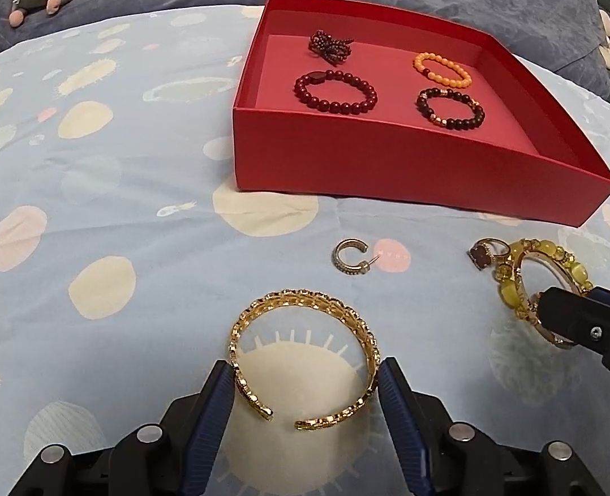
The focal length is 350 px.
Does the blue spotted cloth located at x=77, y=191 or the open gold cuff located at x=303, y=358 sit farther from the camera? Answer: blue spotted cloth
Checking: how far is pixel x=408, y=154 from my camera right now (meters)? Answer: 0.158
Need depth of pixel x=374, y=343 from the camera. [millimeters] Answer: 136
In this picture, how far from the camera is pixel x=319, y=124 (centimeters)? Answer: 14.5
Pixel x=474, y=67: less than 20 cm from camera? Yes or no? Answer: no
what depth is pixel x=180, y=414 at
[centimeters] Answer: 8.0
